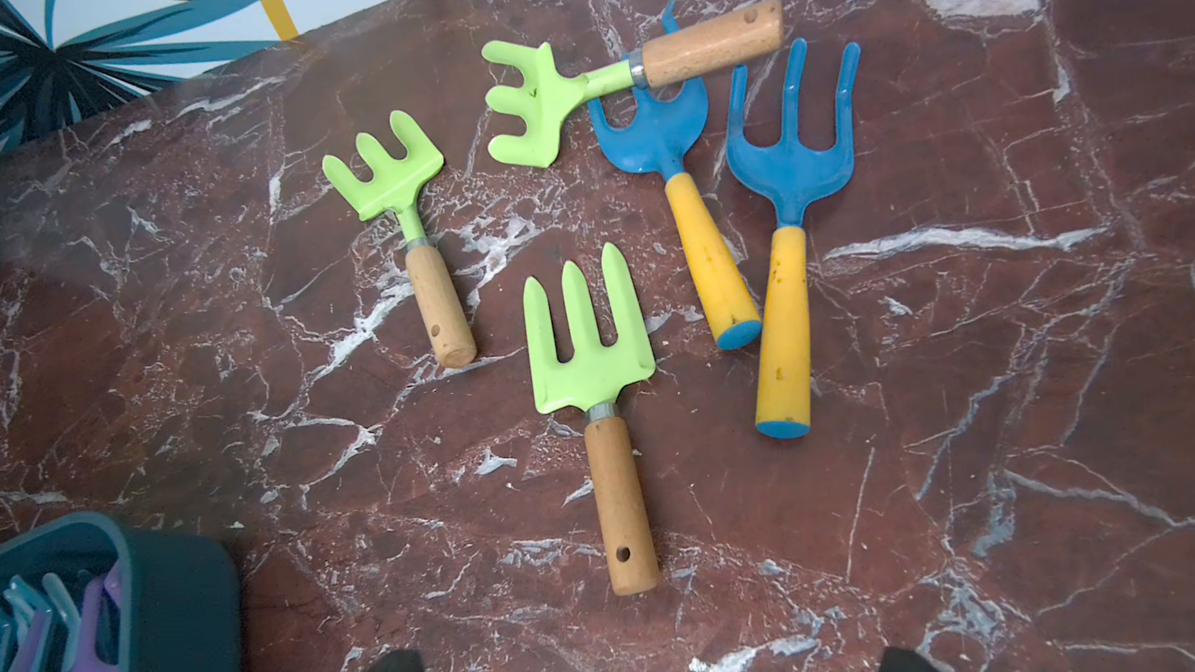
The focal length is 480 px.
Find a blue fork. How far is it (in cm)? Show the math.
Pixel: (790, 171)
Edges: (774, 436), (796, 39)
Span in the image = √((796 − 774)² + (436 − 39)²) = 398 px
True span ≈ 21.3 cm
Distance from the camera = focal length × true span ÷ span in the image = 480 × 21.3 ÷ 398 = 25.7 cm
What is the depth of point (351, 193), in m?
0.344
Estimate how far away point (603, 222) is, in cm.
30.7
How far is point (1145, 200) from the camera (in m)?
0.237
